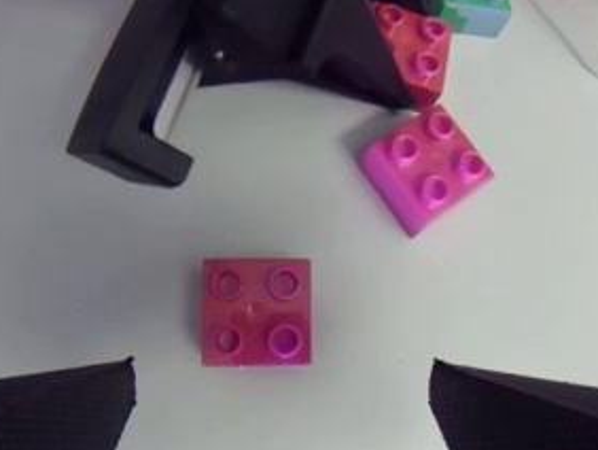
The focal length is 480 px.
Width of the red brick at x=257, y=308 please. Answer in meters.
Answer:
0.032m.
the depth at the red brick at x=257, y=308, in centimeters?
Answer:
13.7cm.
